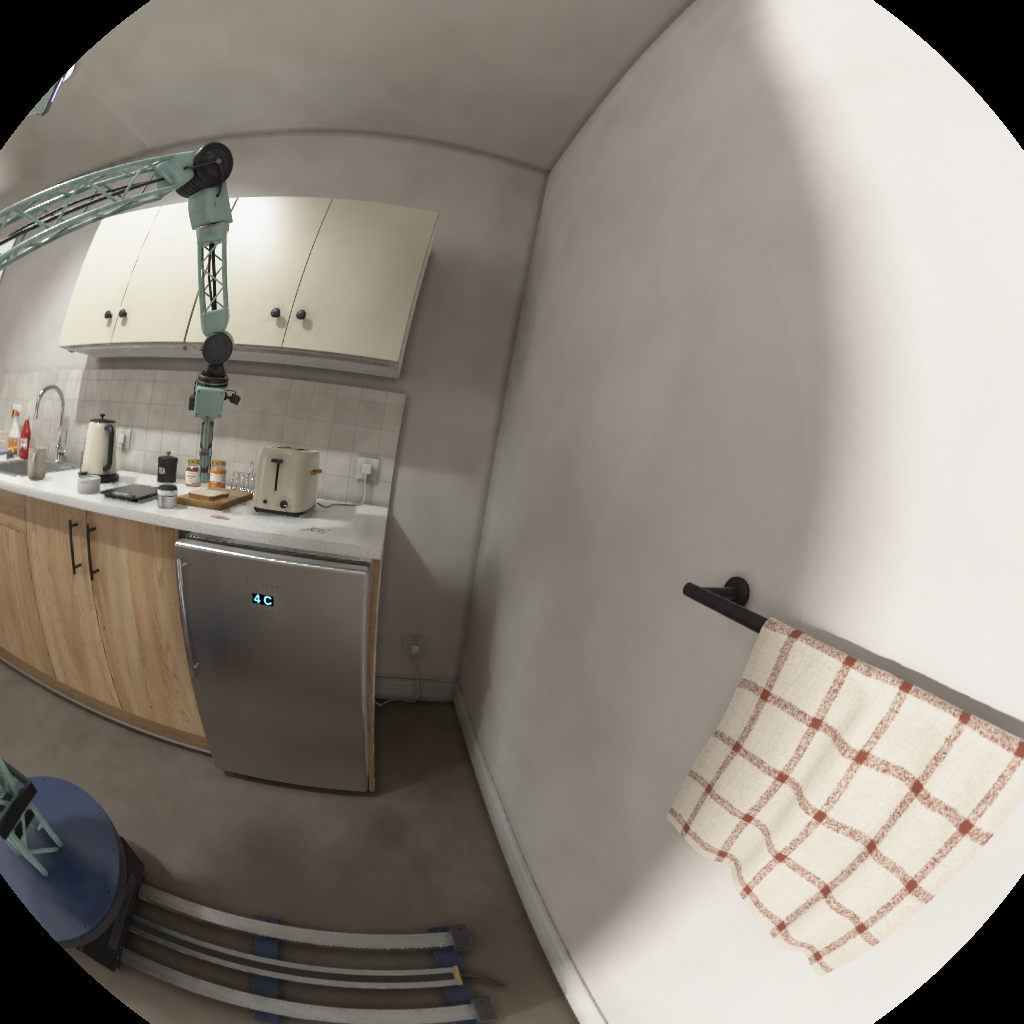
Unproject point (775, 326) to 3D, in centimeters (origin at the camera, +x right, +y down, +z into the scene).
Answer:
(32.7, -23.0, 34.9)

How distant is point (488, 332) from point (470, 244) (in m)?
0.436

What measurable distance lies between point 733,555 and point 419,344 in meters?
1.373

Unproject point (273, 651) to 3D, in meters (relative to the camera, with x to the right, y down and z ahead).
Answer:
(-0.623, 0.364, 0.804)

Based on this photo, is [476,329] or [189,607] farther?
[476,329]

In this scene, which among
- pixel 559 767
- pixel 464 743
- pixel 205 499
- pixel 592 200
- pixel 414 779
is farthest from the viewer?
pixel 464 743

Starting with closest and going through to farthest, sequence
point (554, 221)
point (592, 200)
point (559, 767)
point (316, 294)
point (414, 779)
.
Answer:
point (559, 767) < point (592, 200) < point (316, 294) < point (414, 779) < point (554, 221)

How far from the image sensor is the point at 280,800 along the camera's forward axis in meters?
0.811

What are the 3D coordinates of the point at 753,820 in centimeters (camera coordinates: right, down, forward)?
(21.9, 28.0, 21.0)

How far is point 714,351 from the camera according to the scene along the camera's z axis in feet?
1.496

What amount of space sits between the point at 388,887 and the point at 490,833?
395 millimetres

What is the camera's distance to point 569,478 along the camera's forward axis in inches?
34.20

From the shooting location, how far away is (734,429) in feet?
1.379

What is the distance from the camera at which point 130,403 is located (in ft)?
3.266

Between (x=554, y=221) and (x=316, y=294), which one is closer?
(x=316, y=294)

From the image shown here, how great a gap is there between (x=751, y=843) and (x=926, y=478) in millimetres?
363

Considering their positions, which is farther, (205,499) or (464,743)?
(464,743)

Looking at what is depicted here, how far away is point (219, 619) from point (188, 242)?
1.332 metres

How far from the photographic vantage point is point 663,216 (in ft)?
1.830

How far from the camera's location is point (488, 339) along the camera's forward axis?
1.456 meters

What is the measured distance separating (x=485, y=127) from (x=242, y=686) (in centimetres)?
232.9

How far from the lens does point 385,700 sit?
1550 millimetres

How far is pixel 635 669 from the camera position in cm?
54.5
